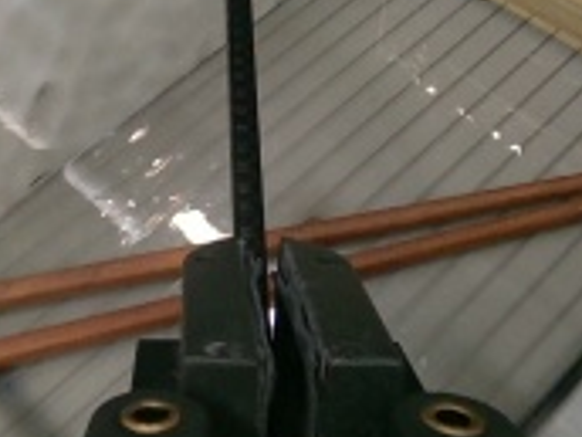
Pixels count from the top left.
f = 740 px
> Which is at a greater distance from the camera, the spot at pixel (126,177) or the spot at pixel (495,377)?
The spot at pixel (126,177).
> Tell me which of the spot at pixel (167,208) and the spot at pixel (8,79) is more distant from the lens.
The spot at pixel (167,208).
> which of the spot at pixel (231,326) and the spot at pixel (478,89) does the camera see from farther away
The spot at pixel (478,89).
